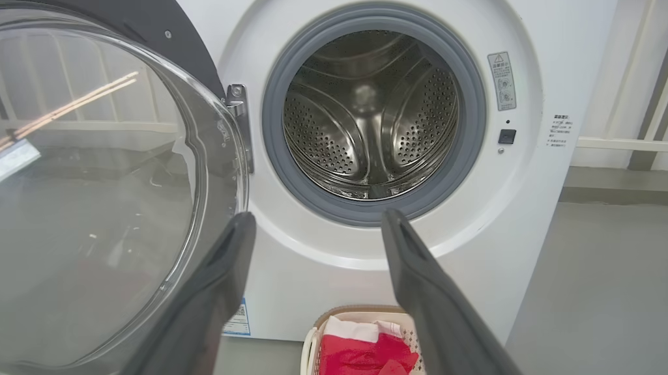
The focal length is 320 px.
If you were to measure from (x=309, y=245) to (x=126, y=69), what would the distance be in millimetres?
399

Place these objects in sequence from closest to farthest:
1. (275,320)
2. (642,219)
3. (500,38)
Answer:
(500,38) → (275,320) → (642,219)

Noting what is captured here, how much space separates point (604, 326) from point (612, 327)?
0.69 inches

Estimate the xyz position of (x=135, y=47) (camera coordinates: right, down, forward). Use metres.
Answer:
(-0.175, -0.124, 0.273)

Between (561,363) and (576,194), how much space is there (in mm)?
929

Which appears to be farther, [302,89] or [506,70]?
[302,89]

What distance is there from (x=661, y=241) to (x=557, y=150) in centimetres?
103.2

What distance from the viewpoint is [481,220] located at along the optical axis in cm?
52.6

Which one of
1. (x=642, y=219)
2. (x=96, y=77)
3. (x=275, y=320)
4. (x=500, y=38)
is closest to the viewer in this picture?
(x=96, y=77)

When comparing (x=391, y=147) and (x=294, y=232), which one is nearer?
(x=294, y=232)

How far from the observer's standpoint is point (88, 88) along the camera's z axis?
0.24 m

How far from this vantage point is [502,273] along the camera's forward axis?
0.55 m

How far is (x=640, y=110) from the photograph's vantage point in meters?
1.44

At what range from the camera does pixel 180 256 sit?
379 millimetres

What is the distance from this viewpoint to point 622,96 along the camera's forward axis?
1.29 m

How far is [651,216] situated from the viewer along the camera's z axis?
1221mm

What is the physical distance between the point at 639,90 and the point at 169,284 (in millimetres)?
1966

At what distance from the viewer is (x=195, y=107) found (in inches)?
12.92

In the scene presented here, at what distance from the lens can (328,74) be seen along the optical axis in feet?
2.62

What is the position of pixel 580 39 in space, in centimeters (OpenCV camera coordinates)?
(31.9, -19.2, 40.2)

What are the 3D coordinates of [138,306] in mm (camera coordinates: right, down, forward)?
(-207, 127, 330)

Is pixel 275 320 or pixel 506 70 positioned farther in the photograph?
pixel 275 320

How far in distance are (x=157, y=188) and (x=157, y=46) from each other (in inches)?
5.70
